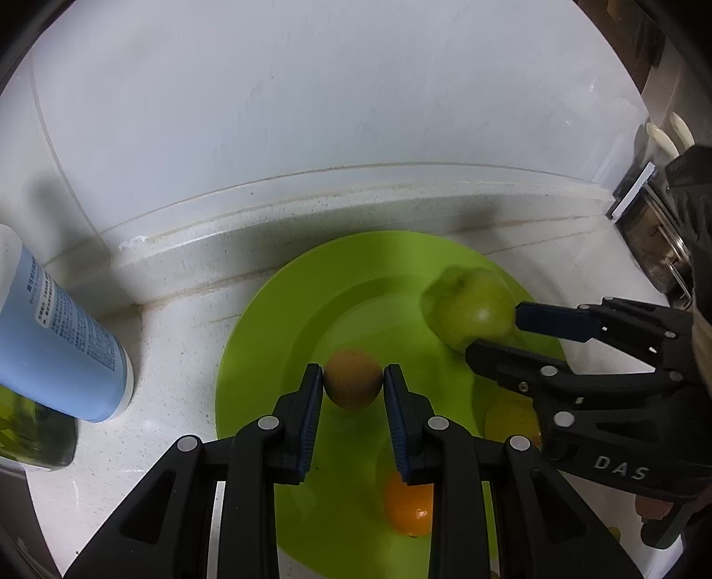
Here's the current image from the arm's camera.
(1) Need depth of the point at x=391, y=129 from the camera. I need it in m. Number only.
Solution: 0.138
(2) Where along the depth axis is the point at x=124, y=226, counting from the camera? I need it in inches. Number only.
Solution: 4.6
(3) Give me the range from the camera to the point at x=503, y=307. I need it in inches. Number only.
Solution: 5.2
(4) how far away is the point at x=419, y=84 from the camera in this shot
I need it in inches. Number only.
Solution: 4.4
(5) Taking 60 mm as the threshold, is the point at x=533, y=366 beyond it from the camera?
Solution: Yes.
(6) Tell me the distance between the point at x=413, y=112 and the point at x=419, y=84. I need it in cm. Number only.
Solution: 2.0
